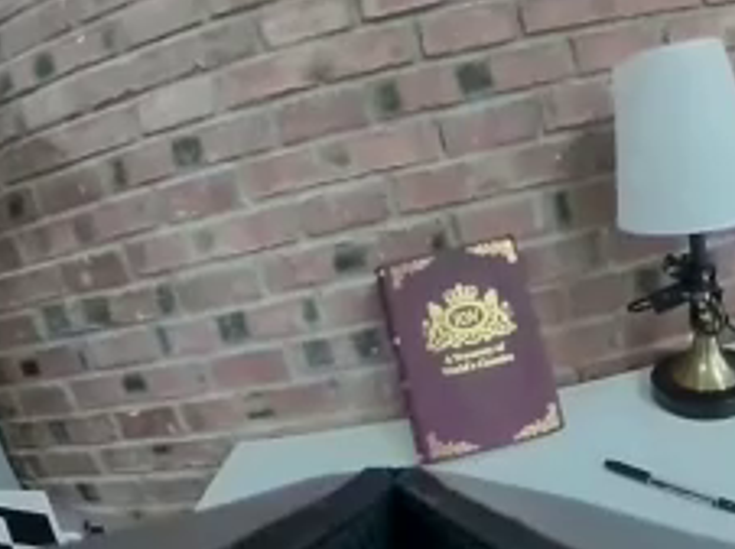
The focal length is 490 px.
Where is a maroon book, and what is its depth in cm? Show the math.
Position in the image: (476, 375)
Edge pixels: (447, 250), (494, 446)
Span in pixels = √((494 − 447)² + (446 − 250)²) = 202 px
True span ≈ 21.6 cm
Depth = focal length × true span / span in pixels = 490 × 21.6 / 202 = 52.4 cm
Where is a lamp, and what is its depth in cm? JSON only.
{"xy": [694, 177], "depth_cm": 39.9}
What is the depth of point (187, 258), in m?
0.60
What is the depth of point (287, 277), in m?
0.60
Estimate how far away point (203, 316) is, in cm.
61.4
